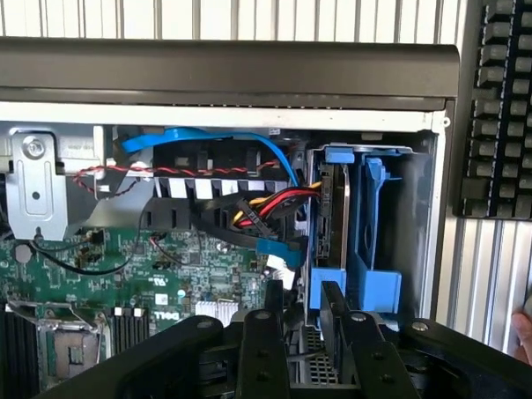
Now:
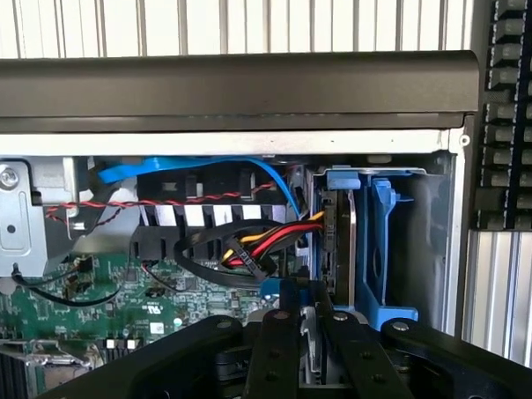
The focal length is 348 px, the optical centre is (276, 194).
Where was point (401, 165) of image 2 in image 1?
[390, 143]
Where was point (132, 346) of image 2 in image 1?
[138, 314]
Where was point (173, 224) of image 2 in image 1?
[184, 196]
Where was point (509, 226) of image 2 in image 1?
[492, 214]
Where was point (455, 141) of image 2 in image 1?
[437, 122]
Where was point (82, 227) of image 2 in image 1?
[107, 189]
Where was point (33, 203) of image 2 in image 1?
[57, 173]
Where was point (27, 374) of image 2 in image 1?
[38, 339]
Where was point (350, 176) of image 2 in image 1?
[345, 151]
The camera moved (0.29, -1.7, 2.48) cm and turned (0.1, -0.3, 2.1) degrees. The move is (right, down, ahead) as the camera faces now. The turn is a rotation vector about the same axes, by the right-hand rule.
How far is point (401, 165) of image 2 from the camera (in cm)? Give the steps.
Match in image 1: (390, 143)
Lens distortion: small
Corrected for the turn = (390, 143) rotated by (-0.1, 0.3, -2.1) degrees = (390, 139)
Disparity in y = 139 − 165 = -26 px
Pixels from centre = 139 − 194 = -55 px
Depth = (focal length × move down − pixels from centre × move ahead) / disparity = (348 × (-1.7) − (-55) × 2.48) / (-26) = (-591.6 − (-136.4)) / (-26) = -455.2 / (-26) = 17.5 cm
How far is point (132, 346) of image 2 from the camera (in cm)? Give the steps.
Match in image 1: (138, 314)
Lens distortion: small
Corrected for the turn = (138, 314) rotated by (-0.1, 0.3, -2.1) degrees = (145, 319)
Disparity in y = 319 − 346 = -27 px
Pixels from centre = 319 − 194 = 125 px
Depth = (focal length × move down − pixels from centre × move ahead) / disparity = (348 × (-1.7) − 125 × 2.48) / (-27) = (-591.6 − 310) / (-27) = -901.6 / (-27) = 33.4 cm
